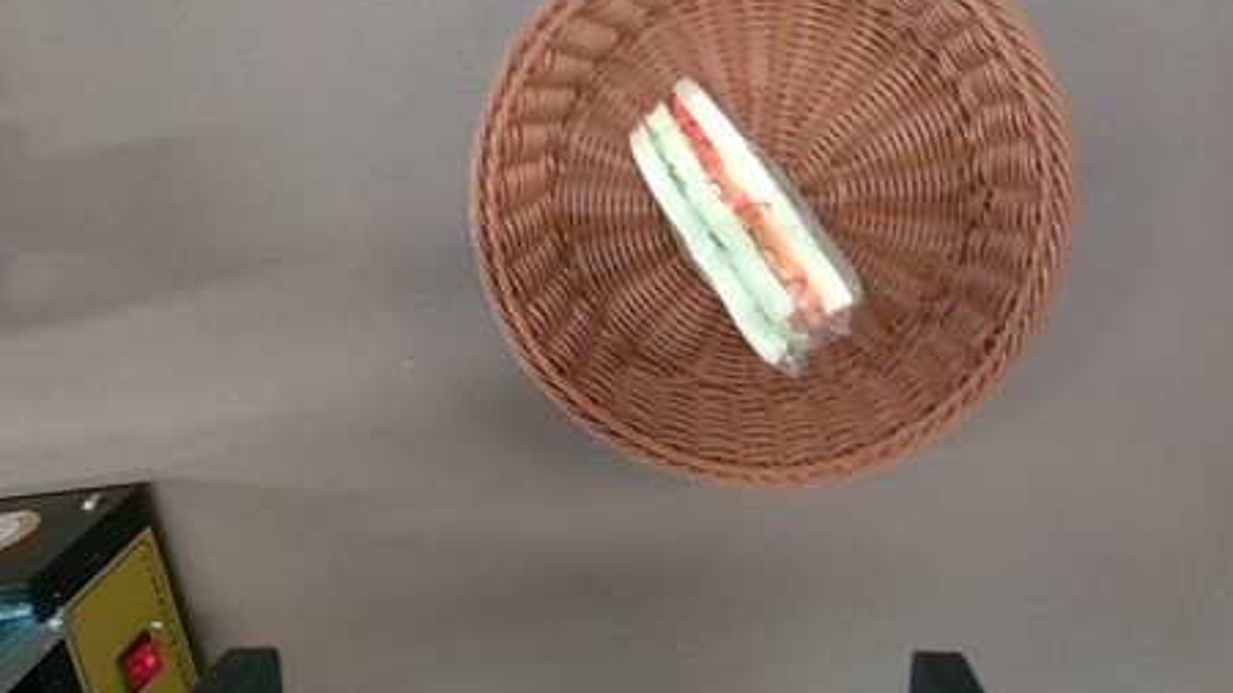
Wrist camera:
### From one position equally far from both, which of the basket at (x=949, y=124) or the sandwich would still fit entirely in the frame at a tighter zoom?
the sandwich

### If only the right half of the picture were kept, would the part of the basket at (x=949, y=124) be cropped out?
no

